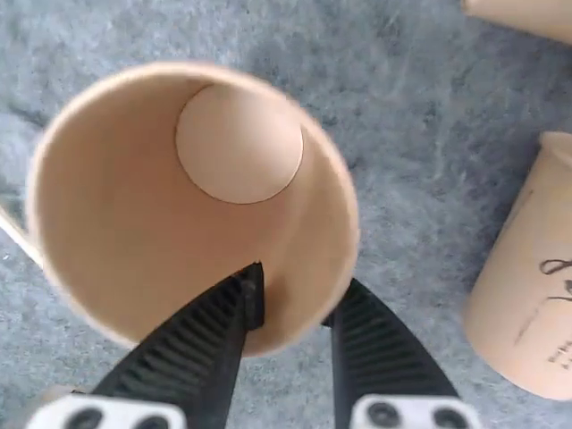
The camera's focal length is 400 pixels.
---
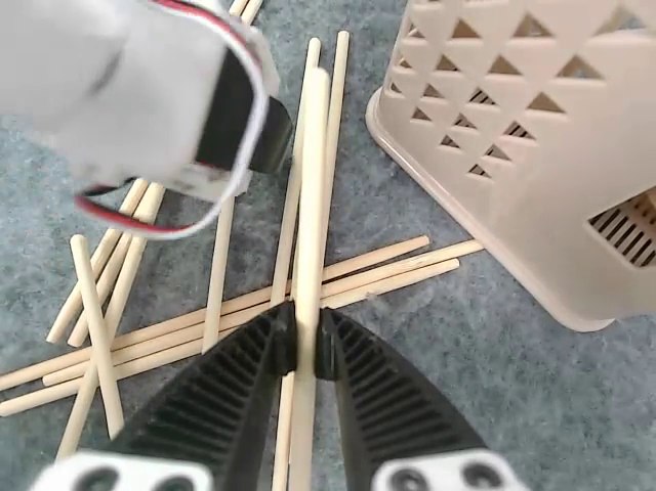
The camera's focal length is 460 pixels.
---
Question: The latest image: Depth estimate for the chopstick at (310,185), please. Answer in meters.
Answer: 0.135

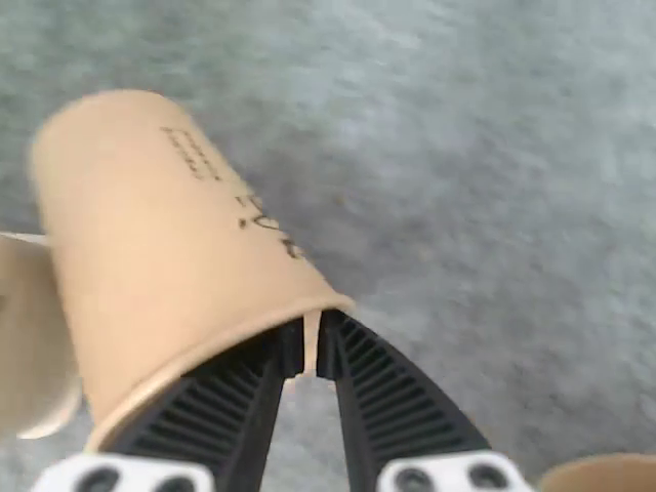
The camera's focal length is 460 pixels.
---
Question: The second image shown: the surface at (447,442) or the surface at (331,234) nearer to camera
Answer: surface at (447,442)

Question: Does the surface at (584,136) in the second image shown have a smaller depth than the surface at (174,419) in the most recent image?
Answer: No.

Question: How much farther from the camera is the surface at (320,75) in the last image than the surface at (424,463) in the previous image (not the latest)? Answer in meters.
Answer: 0.108

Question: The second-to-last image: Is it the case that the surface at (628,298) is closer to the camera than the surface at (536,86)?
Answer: No.

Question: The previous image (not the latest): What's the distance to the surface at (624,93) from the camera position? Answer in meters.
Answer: 0.113

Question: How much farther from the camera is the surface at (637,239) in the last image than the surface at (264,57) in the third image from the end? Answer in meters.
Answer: 0.024

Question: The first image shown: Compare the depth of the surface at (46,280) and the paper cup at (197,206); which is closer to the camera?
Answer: paper cup at (197,206)

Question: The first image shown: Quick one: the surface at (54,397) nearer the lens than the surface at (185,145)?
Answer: No.

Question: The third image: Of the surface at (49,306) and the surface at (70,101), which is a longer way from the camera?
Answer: surface at (70,101)

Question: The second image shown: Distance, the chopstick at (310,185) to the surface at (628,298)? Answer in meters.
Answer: 0.122

